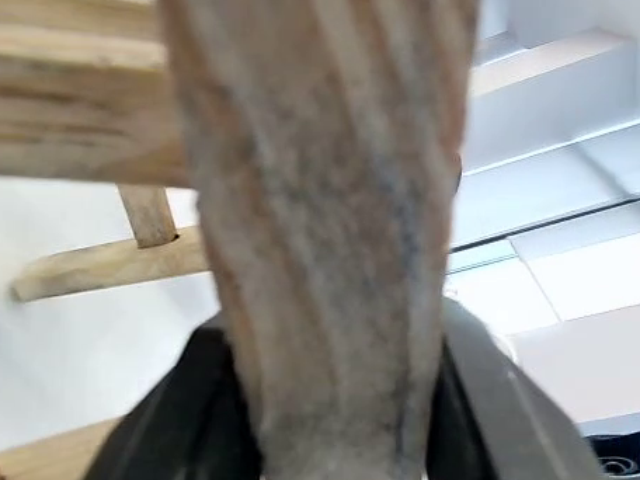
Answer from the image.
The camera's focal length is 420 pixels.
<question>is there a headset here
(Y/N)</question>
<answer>N</answer>
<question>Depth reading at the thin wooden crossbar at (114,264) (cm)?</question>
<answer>16.9 centimetres</answer>
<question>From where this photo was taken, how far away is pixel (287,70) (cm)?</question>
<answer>5.1 centimetres</answer>
